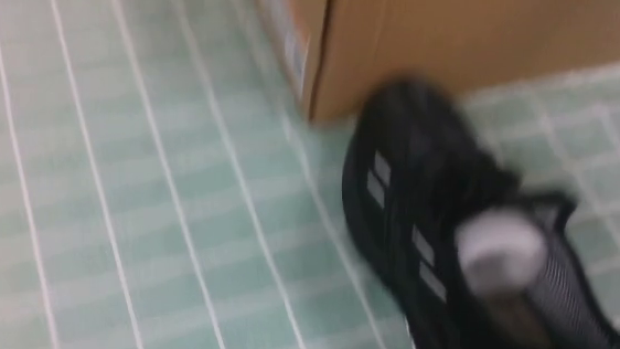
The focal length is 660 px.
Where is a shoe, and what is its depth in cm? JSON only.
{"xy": [477, 261], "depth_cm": 37.3}
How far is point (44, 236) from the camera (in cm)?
43.8
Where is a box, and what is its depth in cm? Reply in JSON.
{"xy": [339, 44], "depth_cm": 43.0}
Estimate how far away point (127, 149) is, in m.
0.475
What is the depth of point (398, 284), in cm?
40.3
